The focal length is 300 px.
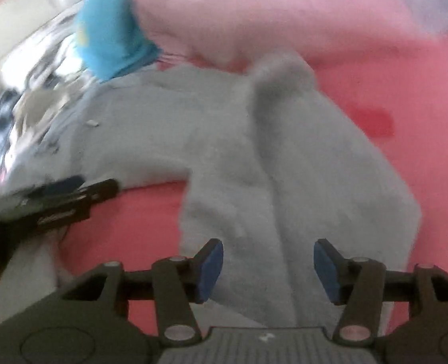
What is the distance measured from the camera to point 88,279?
8.3cm

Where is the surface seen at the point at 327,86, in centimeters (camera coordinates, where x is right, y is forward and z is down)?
(10.1, 27.1, -9.6)

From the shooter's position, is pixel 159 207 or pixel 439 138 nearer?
pixel 439 138

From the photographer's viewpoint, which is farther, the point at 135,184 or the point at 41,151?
the point at 41,151

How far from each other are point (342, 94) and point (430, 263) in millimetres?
189

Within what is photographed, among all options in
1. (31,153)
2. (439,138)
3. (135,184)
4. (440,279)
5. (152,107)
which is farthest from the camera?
(31,153)

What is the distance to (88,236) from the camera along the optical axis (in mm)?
276

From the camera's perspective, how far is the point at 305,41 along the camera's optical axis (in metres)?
0.246

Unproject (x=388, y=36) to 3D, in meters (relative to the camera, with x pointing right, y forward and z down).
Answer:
(0.147, 0.220, -0.138)

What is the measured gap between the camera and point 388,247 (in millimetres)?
142

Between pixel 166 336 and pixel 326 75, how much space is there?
273 millimetres

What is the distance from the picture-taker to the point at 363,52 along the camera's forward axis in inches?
9.33

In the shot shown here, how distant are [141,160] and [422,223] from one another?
0.282 m

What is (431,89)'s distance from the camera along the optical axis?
0.215 m

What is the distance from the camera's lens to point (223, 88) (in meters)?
0.320

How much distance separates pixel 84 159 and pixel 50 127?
0.261 m

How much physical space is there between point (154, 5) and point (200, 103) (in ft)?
0.451

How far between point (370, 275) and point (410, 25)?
0.254m

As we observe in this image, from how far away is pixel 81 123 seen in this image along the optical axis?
0.476 m

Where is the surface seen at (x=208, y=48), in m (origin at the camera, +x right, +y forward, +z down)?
(-0.020, 0.293, -0.141)

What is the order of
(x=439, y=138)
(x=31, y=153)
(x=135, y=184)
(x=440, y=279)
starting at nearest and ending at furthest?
1. (x=440, y=279)
2. (x=439, y=138)
3. (x=135, y=184)
4. (x=31, y=153)

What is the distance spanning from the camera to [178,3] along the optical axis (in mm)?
285

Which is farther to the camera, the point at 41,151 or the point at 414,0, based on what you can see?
the point at 41,151
